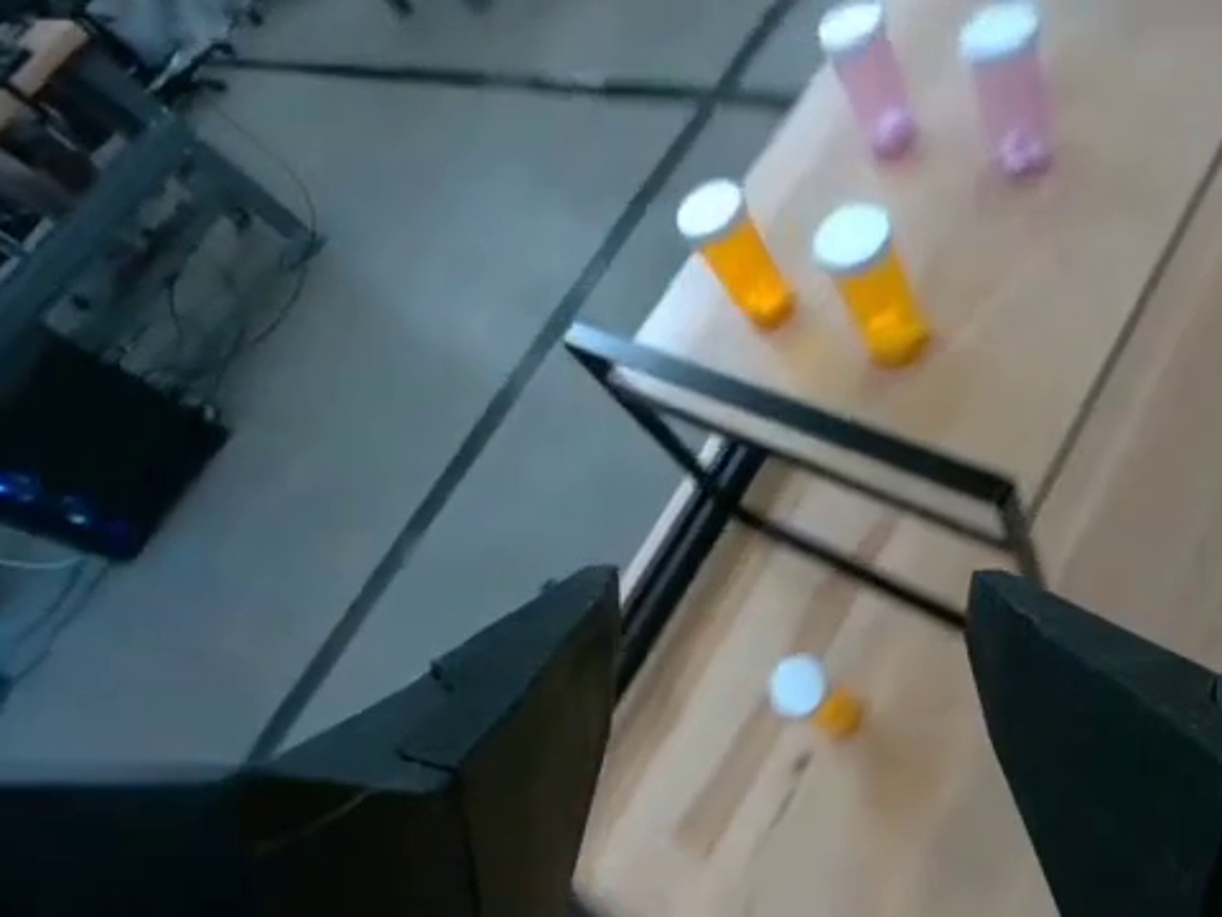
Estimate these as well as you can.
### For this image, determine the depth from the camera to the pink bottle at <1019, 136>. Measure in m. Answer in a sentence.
From the lens, the pink bottle at <1019, 136> is about 0.319 metres away.

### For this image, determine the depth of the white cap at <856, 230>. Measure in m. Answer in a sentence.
From the lens, the white cap at <856, 230> is about 0.276 metres away.

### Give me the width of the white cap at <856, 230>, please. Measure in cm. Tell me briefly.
The white cap at <856, 230> is approximately 2.6 centimetres in width.

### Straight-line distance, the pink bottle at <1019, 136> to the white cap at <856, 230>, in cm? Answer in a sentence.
The pink bottle at <1019, 136> and the white cap at <856, 230> sit about 9.6 centimetres from each other.

